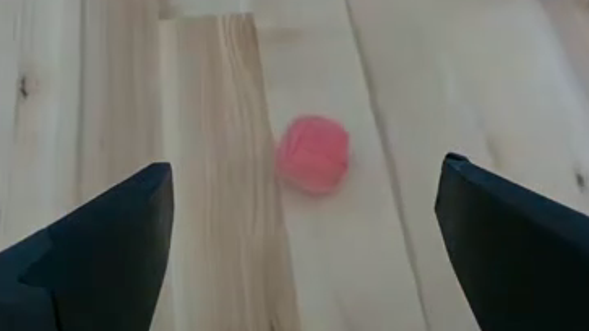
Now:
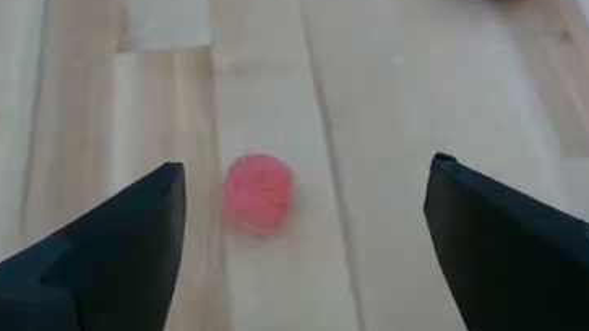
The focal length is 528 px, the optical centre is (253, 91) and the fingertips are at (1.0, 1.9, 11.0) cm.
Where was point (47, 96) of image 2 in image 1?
[93, 62]
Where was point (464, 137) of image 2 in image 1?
[501, 100]
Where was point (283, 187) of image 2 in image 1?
[340, 146]
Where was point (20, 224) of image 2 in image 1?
[75, 189]
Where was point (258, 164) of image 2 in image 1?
[313, 125]
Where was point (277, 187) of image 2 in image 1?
[335, 146]
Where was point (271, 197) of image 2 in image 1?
[330, 155]
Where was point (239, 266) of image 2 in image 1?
[296, 225]
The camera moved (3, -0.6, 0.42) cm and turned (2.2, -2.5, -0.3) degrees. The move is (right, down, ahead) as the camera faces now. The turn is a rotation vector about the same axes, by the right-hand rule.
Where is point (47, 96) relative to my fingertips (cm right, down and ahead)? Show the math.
Match in image 1: (93, 62)
Lens distortion: small
Without the rotation = (93, 62) rotated by (-2.2, 2.5, 0.3) degrees = (118, 82)
Shift in x = 118 - 47 = 71 px
Pixels from centre = 118 - 253 = -135 px
Depth = (focal length * move right - pixels from centre * move ahead) / shift = (528 * 3 - (-135) * 0.42) / 71 = (1584 - (-56.7)) / 71 = 1640.7 / 71 = 23.1 cm
Right of the camera = (x - centre x) * depth / focal length = (47 - 253) * 23.1 / 528 = -9.0 cm
Down from the camera = (y - centre y) * depth / focal length = (96 - 91) * 23.1 / 528 = 0.2 cm
Offset = (right, down, depth) - fingertips = (-9.0, 0.2, 23.1) - (1.0, 1.9, 11.0) = (-10.0, -1.7, 12.1) cm
If I closed now, would that point be between the fingertips? no
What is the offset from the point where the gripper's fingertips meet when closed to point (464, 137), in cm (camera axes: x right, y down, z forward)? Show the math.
Match in image 1: (501, 100)
Lens distortion: small
Without the rotation = (501, 100) rotated by (-2.2, 2.5, 0.3) degrees = (530, 122)
Shift in x = 530 - 464 = 66 px
Pixels from centre = 530 - 253 = 277 px
Depth = (focal length * move right - pixels from centre * move ahead) / shift = (528 * 3 - 277 * 0.42) / 66 = (1584 - 116.34) / 66 = 1467.66 / 66 = 22.2 cm
Right of the camera = (x - centre x) * depth / focal length = (464 - 253) * 22.2 / 528 = 8.9 cm
Down from the camera = (y - centre y) * depth / focal length = (137 - 91) * 22.2 / 528 = 1.9 cm
Offset = (right, down, depth) - fingertips = (8.9, 1.9, 22.2) - (1.0, 1.9, 11.0) = (7.9, 0.0, 11.2) cm
If I closed now, would that point be between the fingertips? no
